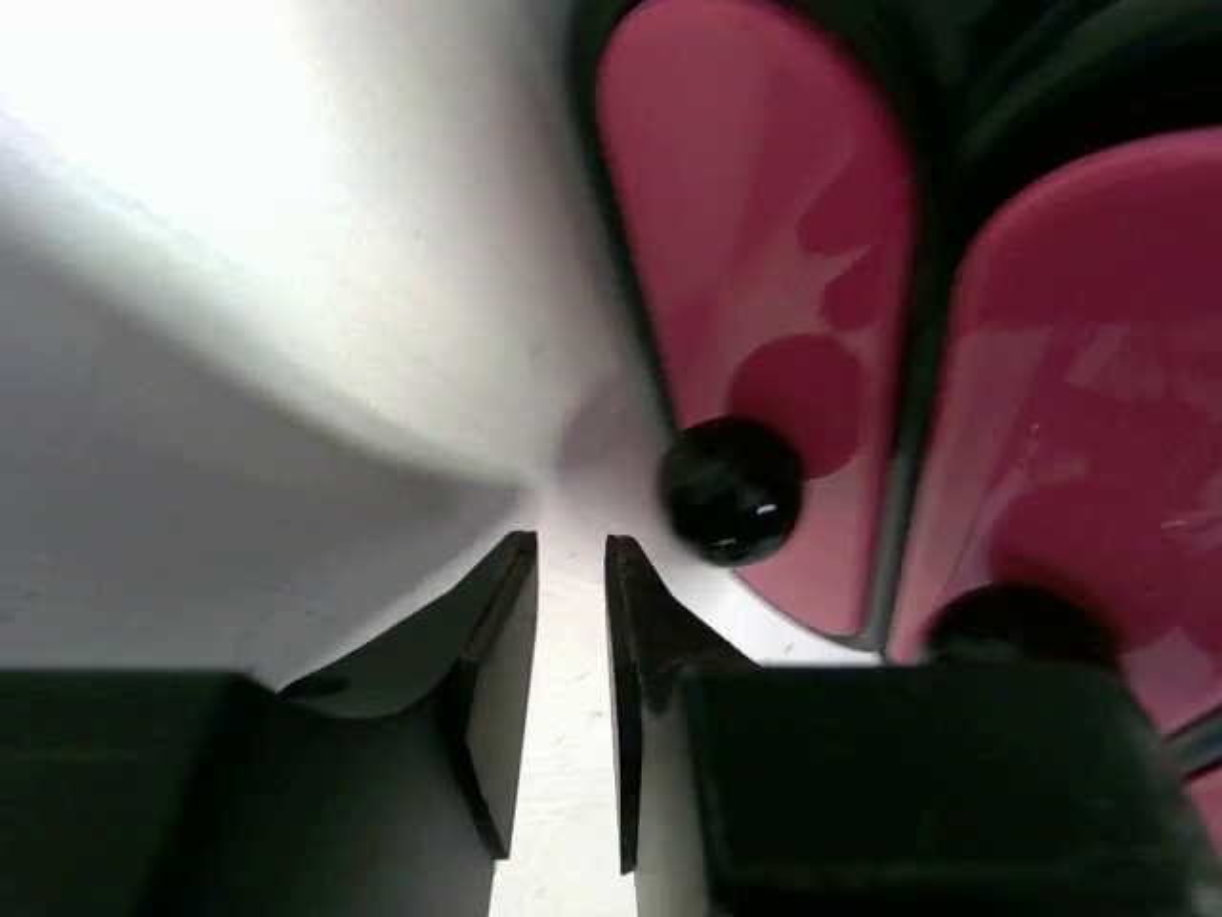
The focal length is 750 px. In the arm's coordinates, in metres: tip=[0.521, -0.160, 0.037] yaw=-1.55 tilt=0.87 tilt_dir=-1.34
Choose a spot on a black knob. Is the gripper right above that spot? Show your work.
Black knob: at (732, 476)
Where the gripper would land: (513, 512)
Gap right in the picture ≈ 0.020 m
Gap up in the picture ≈ 0.019 m
Picture right, in the arm's axes = (cos(yaw), sin(yaw)) = (cos(-1.55), sin(-1.55)) = (0.021, -1.000)
Picture up, in the arm's axes = (-sin(yaw), cos(yaw)) = (1.000, 0.021)
Move = gap right × picture right + gap up × picture up = 0.020 × (0.021, -1.000) + 0.019 × (1.000, 0.021) = (0.019, -0.020) m
Goal = tip + move = (0.521, -0.160) + (0.019, -0.020) = (0.540, -0.180) m
Length of the move = √(0.019² + (-0.020)²) = 0.028 m
Lined up (within 0.02 m)? 0.028 ≥ 0.02, so no
